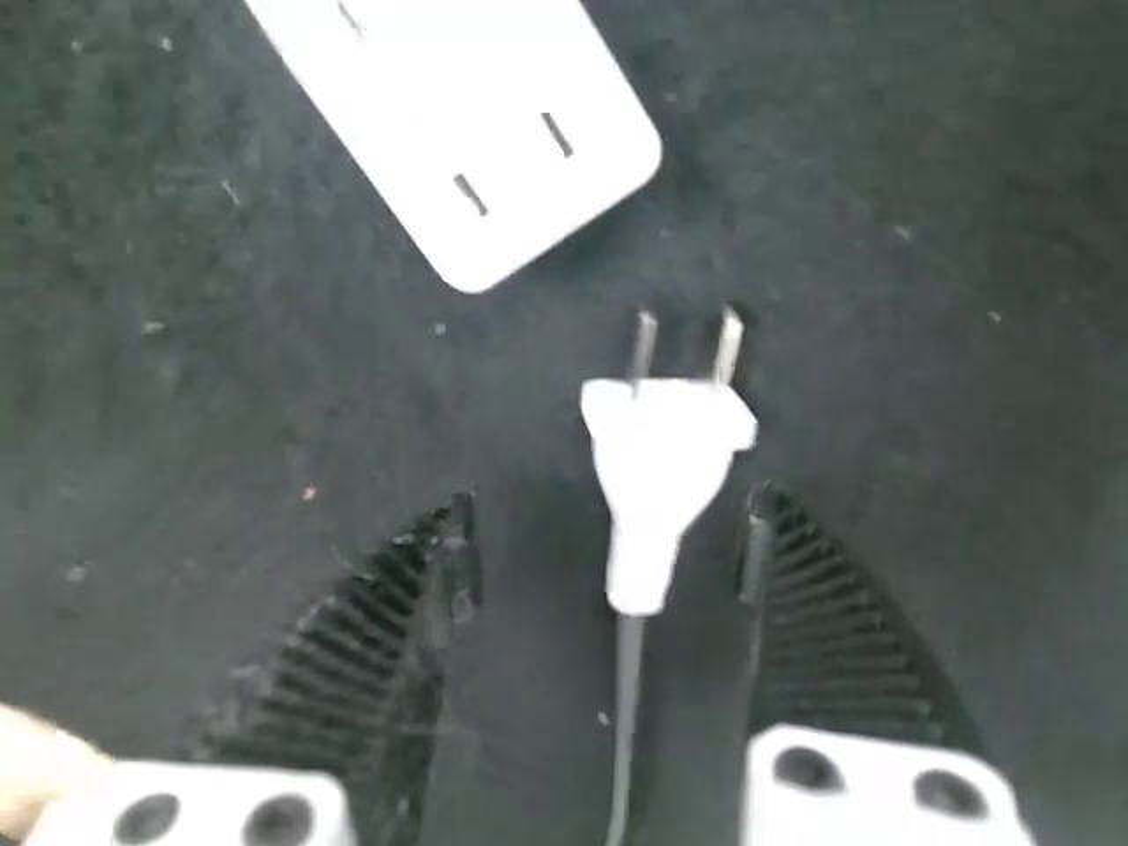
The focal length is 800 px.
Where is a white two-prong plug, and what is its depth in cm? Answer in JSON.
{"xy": [667, 436], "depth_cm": 12.2}
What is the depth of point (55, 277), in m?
0.12
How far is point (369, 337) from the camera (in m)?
0.12
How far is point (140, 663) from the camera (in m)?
0.14
